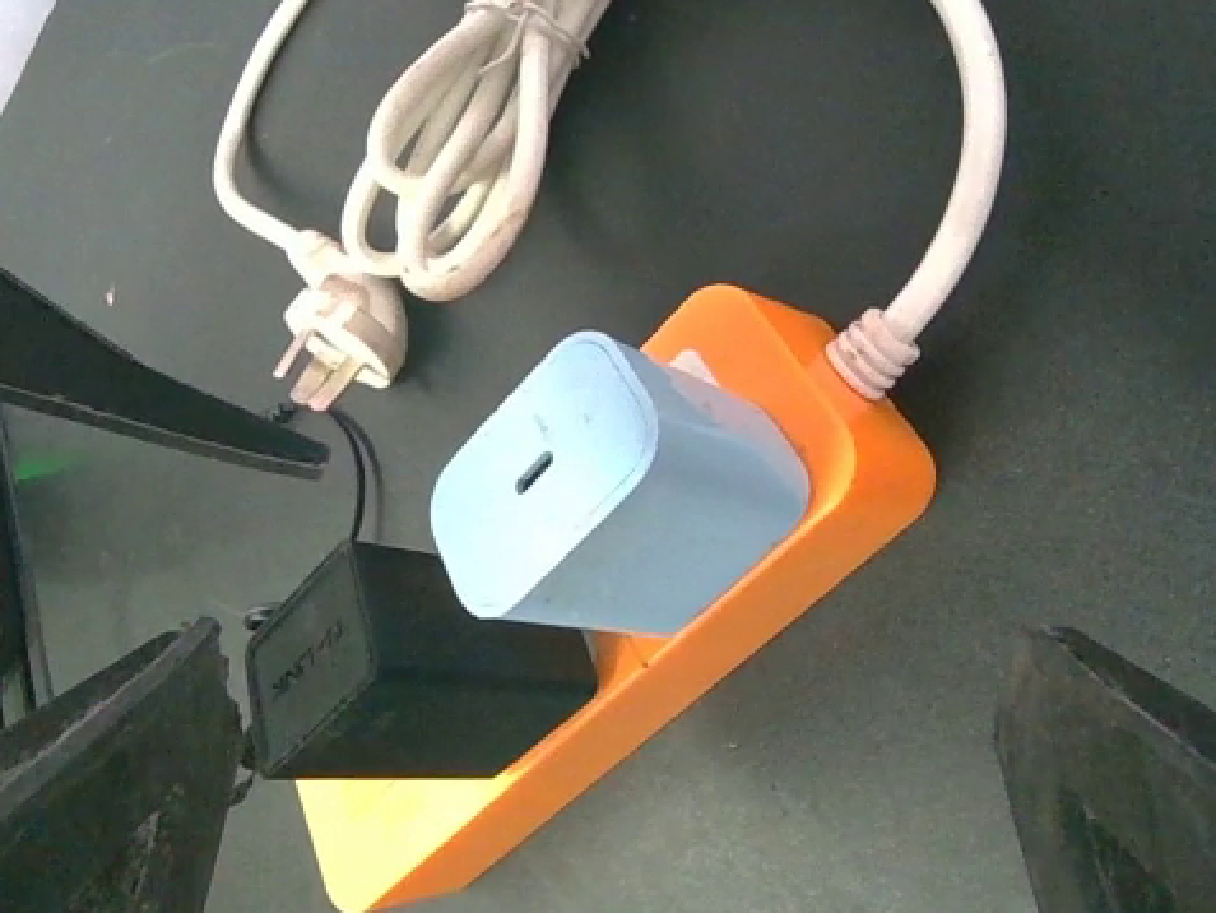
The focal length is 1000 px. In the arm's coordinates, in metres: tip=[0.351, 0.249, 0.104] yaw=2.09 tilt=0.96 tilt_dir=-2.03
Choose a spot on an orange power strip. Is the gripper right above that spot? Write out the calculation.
Orange power strip: pixel (409, 840)
Going straight down, the gripper lands at: (977, 662)
Gap right in the image ≈ -0.109 m
Gap up in the image ≈ -0.036 m
Image right, in the arm's axes = (cos(yaw), sin(yaw)) = (cos(2.09), sin(2.09)) = (-0.496, 0.868)
Image up, in the arm's axes = (-sin(yaw), cos(yaw)) = (-0.868, -0.496)
Move = gap right × image right + gap up × image up = -0.109 × (-0.496, 0.868) + (-0.036) × (-0.868, -0.496) = (0.085, -0.077) m
Goal = tip + move = (0.351, 0.249) + (0.085, -0.077) = (0.436, 0.172) m
Distance to move = √(0.085² + (-0.077)²) = 0.115 m
Lined up (within 0.02 m)? 0.115 ≥ 0.02, so no
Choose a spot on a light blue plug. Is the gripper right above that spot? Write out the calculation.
Light blue plug: pixel (625, 485)
Going straight down, the gripper lands at: (977, 662)
Gap right in the image ≈ -0.017 m
Gap up in the image ≈ 0.024 m
Image right, in the arm's axes = (cos(yaw), sin(yaw)) = (cos(2.09), sin(2.09)) = (-0.496, 0.868)
Image up, in the arm's axes = (-sin(yaw), cos(yaw)) = (-0.868, -0.496)
Move = gap right × image right + gap up × image up = -0.017 × (-0.496, 0.868) + 0.024 × (-0.868, -0.496) = (-0.012, -0.027) m
Goal = tip + move = (0.351, 0.249) + (-0.012, -0.027) = (0.339, 0.222) m
Distance to move = √((-0.012)² + (-0.027)²) = 0.030 m
Lined up (within 0.02 m)? 0.030 ≥ 0.02, so no
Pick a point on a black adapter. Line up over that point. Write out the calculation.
Black adapter: pixel (376, 682)
Going straight down, the gripper lands at: (977, 662)
Gap right in the image ≈ -0.061 m
Gap up in the image ≈ -0.002 m
Image right, in the arm's axes = (cos(yaw), sin(yaw)) = (cos(2.09), sin(2.09)) = (-0.496, 0.868)
Image up, in the arm's axes = (-sin(yaw), cos(yaw)) = (-0.868, -0.496)
Move = gap right × image right + gap up × image up = -0.061 × (-0.496, 0.868) + (-0.002) × (-0.868, -0.496) = (0.032, -0.052) m
Goal = tip + move = (0.351, 0.249) + (0.032, -0.052) = (0.383, 0.197) m
Distance to move = √(0.032² + (-0.052)²) = 0.061 m
Already lined up (within 0.02 m)? 0.061 ≥ 0.02, so no
